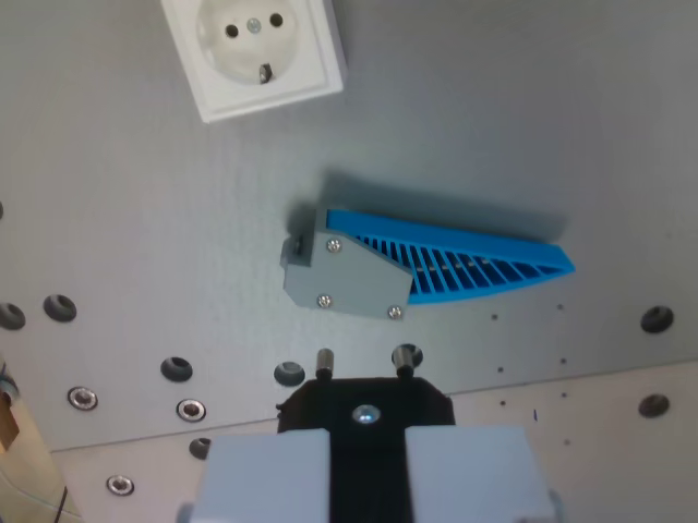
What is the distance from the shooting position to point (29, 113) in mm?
325

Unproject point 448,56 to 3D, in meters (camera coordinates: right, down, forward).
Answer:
(0.046, -0.103, 0.312)

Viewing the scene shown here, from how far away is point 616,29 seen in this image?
30.7cm

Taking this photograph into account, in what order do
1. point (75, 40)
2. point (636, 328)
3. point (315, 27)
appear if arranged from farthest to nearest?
point (636, 328) → point (75, 40) → point (315, 27)

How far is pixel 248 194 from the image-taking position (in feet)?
1.12

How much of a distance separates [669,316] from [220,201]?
0.26 metres

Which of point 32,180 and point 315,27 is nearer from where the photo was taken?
point 315,27

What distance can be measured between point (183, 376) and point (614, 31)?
293 mm

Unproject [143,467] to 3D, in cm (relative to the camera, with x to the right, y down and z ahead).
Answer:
(-13.2, 12.3, 42.7)

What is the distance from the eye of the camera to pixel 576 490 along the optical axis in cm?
43.5

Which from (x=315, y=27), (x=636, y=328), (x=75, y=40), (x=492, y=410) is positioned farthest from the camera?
(x=492, y=410)

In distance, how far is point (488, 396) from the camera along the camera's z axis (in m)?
0.40

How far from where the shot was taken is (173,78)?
1.039 feet

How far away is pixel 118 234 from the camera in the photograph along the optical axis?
1.159 ft

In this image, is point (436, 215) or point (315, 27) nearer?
point (315, 27)

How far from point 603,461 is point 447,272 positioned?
0.609 ft

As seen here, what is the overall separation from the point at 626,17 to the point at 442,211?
0.401 ft

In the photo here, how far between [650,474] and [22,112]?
422 mm

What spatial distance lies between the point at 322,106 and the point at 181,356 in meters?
0.17

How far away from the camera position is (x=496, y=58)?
0.31m

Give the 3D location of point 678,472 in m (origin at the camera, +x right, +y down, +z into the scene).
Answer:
(0.211, 0.126, 0.429)

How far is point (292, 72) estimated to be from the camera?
266mm

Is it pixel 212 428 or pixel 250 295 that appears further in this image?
pixel 212 428
